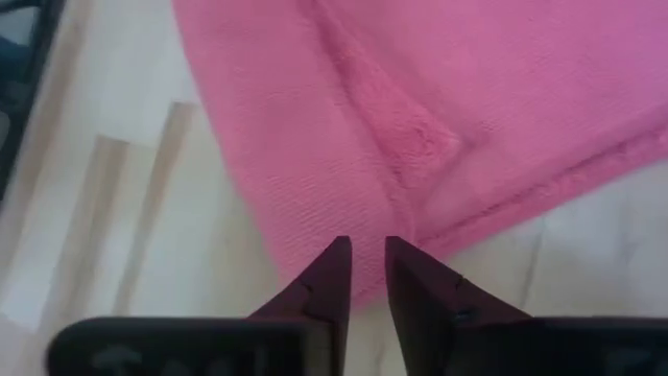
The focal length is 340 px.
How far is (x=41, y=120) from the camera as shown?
19.7 cm

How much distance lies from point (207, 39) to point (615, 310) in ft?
0.64

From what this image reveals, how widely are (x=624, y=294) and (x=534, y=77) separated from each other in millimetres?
82

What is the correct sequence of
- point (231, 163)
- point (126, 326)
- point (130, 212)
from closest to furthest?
point (126, 326)
point (231, 163)
point (130, 212)

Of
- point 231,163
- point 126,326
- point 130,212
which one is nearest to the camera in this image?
point 126,326

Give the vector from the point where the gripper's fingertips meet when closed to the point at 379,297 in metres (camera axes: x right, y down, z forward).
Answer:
(0.007, 0.023, 0.023)

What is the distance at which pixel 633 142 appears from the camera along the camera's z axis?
11.6cm

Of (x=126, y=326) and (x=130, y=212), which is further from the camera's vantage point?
(x=130, y=212)

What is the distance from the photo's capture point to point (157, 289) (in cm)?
16.2

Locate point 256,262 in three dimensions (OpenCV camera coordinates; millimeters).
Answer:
(-35, 32, 150)

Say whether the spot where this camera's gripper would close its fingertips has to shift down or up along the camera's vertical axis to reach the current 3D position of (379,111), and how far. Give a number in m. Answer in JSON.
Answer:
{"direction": "up", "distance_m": 0.051}

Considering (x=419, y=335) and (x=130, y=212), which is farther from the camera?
(x=130, y=212)

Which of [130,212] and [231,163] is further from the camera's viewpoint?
[130,212]

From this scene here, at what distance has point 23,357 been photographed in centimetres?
17.7

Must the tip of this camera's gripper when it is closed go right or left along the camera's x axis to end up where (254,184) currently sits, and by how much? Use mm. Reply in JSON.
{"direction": "left", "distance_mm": 44}

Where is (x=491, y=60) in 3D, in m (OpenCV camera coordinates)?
(0.062, -0.051, 0.132)

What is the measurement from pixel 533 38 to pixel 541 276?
9.0 cm

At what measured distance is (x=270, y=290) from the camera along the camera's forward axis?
147 millimetres

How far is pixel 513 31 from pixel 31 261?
263 millimetres

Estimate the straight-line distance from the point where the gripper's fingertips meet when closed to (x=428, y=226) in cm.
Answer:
3.2

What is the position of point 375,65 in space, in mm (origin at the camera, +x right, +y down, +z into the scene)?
(17, -52, 142)

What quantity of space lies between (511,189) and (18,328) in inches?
9.95

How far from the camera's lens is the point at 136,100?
0.18 meters

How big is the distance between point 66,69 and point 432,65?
0.679 ft

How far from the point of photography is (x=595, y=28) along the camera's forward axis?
12.3 centimetres

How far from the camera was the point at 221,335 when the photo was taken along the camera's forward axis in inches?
1.37

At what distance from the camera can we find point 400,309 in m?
0.09
